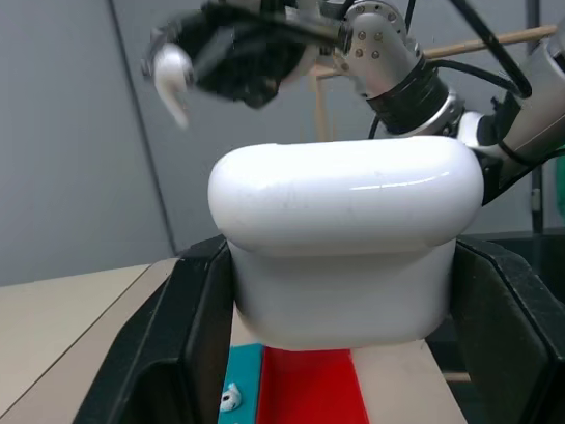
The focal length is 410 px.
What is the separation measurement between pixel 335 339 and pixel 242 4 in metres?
0.181

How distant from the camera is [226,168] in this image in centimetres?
7.6

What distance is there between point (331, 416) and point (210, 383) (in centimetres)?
24.0

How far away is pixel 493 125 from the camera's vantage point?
1.080ft

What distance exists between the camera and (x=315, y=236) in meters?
0.075

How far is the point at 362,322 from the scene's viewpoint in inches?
3.50

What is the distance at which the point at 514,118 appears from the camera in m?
0.309

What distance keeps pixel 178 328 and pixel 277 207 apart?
2.6 centimetres

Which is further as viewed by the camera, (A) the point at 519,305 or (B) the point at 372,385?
(B) the point at 372,385

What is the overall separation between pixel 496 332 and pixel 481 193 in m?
0.025

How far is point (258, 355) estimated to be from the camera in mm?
331

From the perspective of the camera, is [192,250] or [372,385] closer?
[192,250]

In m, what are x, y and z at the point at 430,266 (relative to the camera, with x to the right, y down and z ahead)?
(0.031, 0.012, 0.085)

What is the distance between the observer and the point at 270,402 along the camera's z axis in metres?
0.295

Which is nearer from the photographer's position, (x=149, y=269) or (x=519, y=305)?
(x=519, y=305)

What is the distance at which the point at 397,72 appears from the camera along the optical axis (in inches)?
12.45

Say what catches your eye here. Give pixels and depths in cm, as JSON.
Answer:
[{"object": "case", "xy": [346, 241], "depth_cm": 7.5}]

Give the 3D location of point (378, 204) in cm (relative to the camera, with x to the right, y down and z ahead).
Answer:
(1.7, -0.1, 7.2)
